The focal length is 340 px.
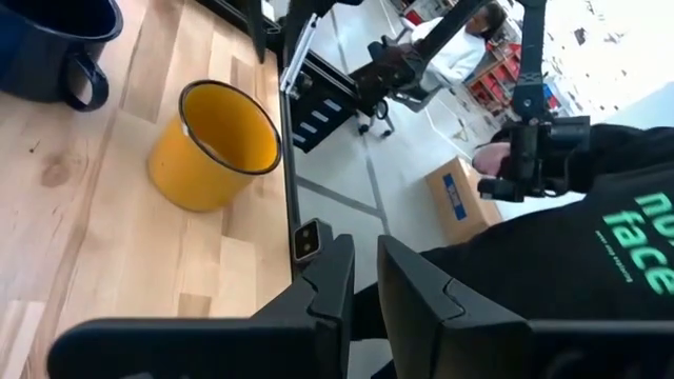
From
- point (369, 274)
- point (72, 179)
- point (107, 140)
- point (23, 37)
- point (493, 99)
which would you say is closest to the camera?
point (23, 37)

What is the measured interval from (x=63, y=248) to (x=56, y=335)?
0.065 meters

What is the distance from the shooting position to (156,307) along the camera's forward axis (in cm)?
29.2

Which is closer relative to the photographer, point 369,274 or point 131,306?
point 131,306

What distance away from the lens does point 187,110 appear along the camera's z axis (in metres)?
0.333

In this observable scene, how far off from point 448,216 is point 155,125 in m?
2.732

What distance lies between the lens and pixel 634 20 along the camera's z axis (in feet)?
11.590

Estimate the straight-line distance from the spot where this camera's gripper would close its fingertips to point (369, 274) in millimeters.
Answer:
1894

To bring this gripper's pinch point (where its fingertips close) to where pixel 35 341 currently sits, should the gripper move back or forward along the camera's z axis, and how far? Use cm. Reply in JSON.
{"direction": "forward", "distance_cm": 12.0}

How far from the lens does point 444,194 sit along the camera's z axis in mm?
2971

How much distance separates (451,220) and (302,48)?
2.462 meters

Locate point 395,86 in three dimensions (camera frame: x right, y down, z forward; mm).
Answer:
(125, -237, 764)

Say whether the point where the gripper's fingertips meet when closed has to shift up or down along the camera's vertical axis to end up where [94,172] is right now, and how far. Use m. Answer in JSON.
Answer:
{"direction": "up", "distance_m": 0.038}

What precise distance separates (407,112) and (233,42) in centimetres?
346.2

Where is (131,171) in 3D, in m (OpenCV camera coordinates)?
(-0.208, -0.021, 0.338)

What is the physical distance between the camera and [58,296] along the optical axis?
249 mm

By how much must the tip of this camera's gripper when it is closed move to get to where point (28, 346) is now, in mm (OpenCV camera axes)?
(-217, 84, 116)

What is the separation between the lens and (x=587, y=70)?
12.527 feet

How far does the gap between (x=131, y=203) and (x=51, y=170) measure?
0.216 ft

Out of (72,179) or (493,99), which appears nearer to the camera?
(72,179)

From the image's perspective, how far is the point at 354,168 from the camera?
241.2 cm

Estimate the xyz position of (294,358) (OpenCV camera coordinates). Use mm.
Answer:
(-5, 18, 36)

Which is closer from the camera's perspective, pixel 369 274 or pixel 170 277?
pixel 170 277

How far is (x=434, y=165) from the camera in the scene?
11.762ft

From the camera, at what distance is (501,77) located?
493.2cm

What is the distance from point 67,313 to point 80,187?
108mm

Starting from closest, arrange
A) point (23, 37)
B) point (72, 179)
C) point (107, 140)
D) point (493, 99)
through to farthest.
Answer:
1. point (23, 37)
2. point (72, 179)
3. point (107, 140)
4. point (493, 99)
